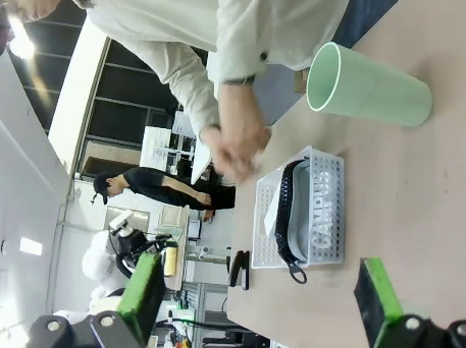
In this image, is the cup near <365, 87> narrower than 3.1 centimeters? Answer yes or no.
no
